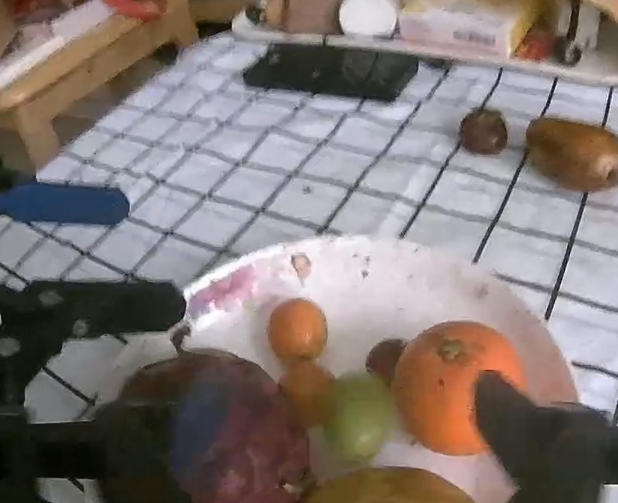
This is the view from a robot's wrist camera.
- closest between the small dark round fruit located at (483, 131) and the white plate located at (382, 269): the white plate
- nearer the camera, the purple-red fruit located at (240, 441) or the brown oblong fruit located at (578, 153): the purple-red fruit
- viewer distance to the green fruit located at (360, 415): 0.205 metres
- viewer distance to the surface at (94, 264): 0.347 metres
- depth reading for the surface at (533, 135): 0.330 metres
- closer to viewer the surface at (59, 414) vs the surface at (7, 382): the surface at (7, 382)
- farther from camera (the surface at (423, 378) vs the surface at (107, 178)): the surface at (107, 178)
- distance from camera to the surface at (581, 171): 0.299 metres
